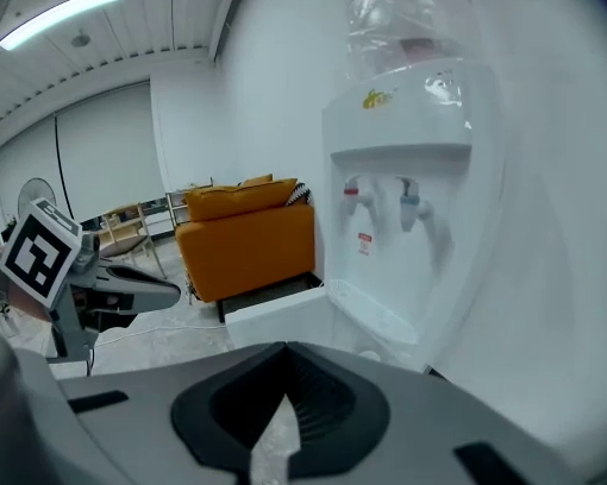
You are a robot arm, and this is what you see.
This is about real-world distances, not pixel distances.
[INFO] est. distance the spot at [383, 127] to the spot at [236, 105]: 212.4 cm
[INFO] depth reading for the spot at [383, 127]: 22.1 cm
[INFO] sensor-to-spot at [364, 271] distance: 37.0 cm
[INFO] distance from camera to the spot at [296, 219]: 91.5 cm
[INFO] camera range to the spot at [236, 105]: 164.2 cm
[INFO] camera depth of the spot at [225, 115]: 216.1 cm
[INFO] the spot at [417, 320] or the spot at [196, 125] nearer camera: The spot at [417, 320]
